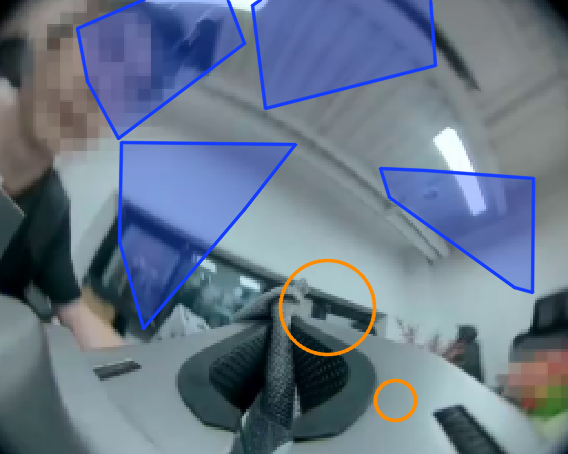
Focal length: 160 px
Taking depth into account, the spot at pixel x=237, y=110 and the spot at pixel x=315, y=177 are 1.55 metres apart.
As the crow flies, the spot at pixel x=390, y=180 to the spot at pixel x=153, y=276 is 3.64 metres.
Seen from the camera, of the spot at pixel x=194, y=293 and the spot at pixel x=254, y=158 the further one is the spot at pixel x=254, y=158.
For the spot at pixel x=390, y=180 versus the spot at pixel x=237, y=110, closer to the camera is the spot at pixel x=237, y=110.
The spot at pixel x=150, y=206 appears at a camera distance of 1.43 metres.
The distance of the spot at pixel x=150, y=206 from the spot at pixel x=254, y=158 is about 1.51 metres.
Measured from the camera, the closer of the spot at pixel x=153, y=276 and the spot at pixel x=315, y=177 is the spot at pixel x=153, y=276.
